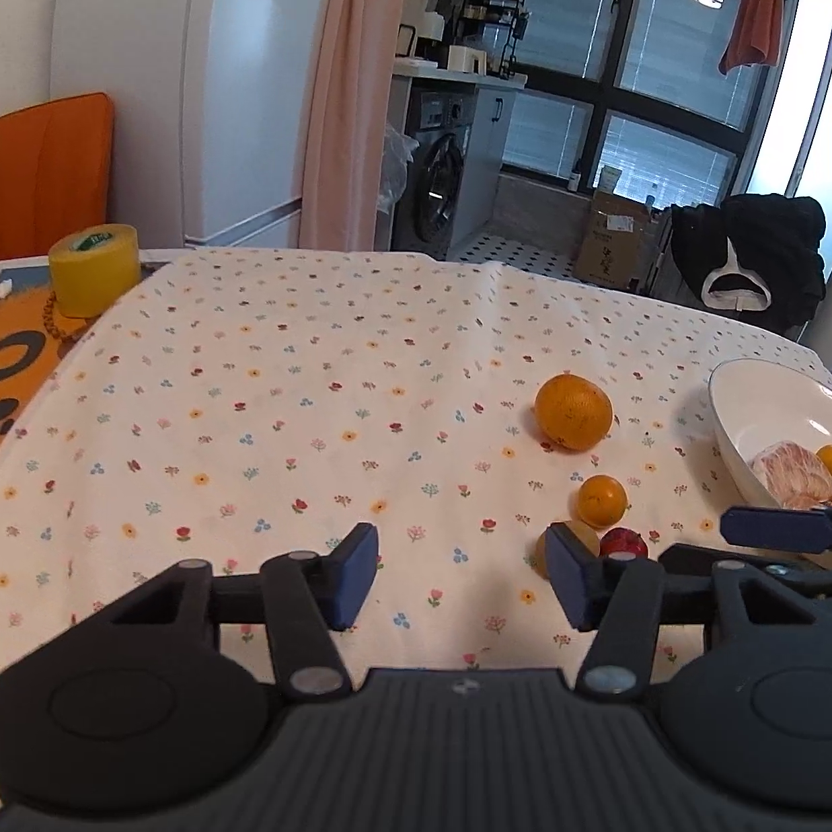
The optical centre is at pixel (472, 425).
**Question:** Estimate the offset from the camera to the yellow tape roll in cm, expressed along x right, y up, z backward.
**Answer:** (-27.6, 11.5, -29.0)

